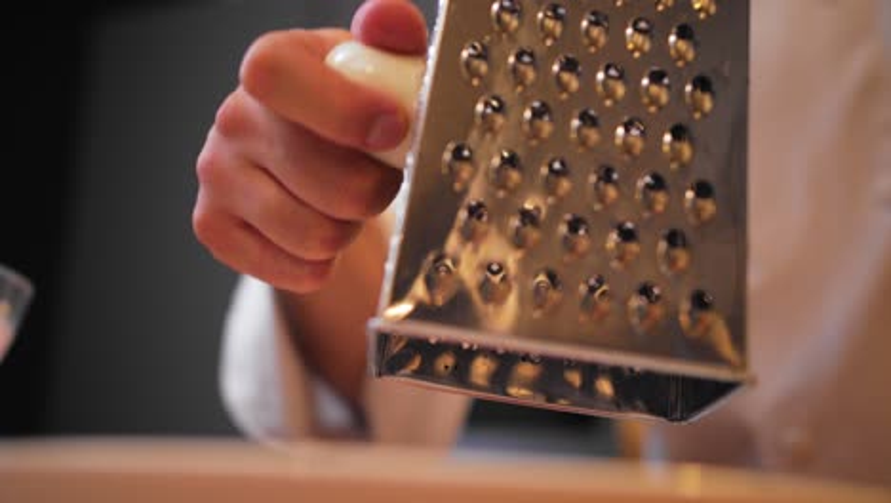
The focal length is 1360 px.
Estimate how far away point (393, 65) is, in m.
0.382
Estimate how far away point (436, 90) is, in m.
0.353
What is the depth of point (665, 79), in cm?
37.2
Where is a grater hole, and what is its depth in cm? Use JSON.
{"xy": [440, 279], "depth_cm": 34.2}
